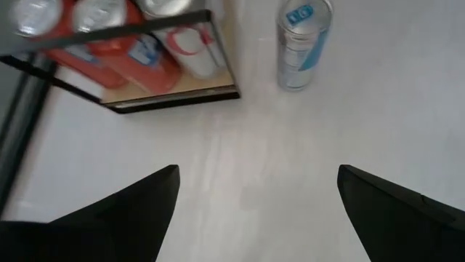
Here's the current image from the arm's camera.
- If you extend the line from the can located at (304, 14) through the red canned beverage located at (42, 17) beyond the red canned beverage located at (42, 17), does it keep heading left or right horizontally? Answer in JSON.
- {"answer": "left"}
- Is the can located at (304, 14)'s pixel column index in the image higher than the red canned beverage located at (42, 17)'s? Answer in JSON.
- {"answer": "yes"}
